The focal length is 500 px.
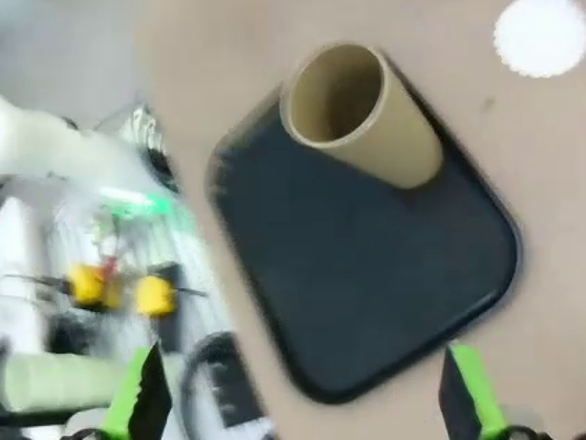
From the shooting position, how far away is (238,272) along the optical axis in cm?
55.4

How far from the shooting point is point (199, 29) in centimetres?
71.8

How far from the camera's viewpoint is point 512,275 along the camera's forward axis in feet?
1.305

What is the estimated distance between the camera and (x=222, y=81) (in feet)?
2.168

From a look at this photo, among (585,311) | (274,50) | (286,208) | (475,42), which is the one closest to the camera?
(585,311)

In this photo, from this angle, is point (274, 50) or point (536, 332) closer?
point (536, 332)

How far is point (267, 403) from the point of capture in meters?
0.508

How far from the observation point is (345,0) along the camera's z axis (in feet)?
1.880

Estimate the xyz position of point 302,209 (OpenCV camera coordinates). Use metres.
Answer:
(0.010, -0.011, 0.539)

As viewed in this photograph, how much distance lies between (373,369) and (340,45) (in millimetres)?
290

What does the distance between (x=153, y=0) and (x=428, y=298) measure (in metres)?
0.699

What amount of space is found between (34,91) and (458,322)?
337.0 centimetres

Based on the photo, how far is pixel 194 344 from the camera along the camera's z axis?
77.4 cm

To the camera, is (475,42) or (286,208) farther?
(286,208)

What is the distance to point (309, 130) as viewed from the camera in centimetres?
38.8

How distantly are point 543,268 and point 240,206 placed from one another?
1.126ft

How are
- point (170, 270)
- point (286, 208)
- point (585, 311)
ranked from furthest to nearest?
point (170, 270), point (286, 208), point (585, 311)

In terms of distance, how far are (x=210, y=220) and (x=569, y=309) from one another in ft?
1.353

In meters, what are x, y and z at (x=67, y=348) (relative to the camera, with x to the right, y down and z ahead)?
(-0.431, 0.247, 0.876)

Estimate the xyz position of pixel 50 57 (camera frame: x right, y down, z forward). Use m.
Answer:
(-1.626, -1.087, 2.992)

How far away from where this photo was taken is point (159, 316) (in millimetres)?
803

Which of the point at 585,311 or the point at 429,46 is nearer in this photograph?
the point at 585,311

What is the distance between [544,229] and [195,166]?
43.4 centimetres
